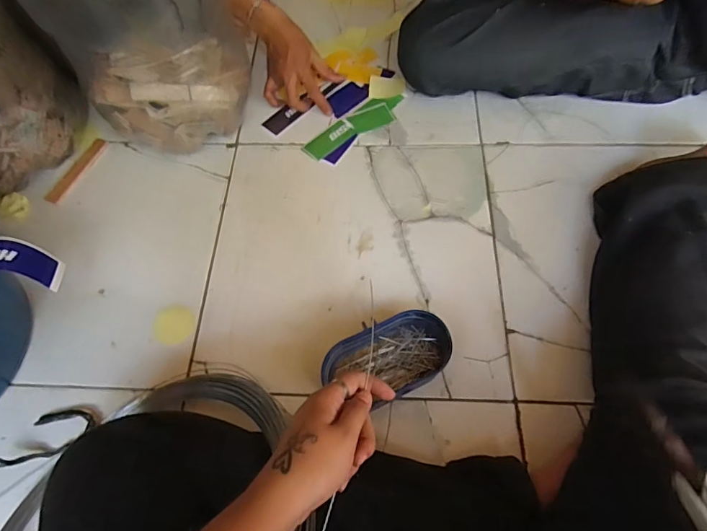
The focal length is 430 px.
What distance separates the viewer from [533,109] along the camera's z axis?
0.716 m

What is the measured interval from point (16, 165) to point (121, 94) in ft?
0.594

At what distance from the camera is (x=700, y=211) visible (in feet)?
1.722

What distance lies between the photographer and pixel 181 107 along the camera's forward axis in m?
0.601

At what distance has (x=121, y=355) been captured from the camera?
53.9 centimetres

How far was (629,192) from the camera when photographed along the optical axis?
57.5 cm

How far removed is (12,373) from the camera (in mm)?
525

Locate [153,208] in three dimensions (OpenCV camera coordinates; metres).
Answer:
(-0.308, -0.088, 0.654)

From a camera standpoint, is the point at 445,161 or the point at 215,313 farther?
the point at 445,161

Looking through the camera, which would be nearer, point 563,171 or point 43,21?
point 43,21

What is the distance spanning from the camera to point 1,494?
0.468m

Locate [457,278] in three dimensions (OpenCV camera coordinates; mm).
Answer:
(141, 17, 582)

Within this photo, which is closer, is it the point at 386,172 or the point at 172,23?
the point at 172,23

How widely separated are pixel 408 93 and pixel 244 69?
0.906ft

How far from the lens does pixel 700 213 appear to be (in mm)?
525

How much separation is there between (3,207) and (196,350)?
384mm

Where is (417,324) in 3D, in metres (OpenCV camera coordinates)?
(0.082, 0.075, 0.545)

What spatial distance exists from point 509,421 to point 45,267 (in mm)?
558

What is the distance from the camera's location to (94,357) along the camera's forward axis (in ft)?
1.750

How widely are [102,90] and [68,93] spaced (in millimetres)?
115

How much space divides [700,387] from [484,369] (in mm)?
209
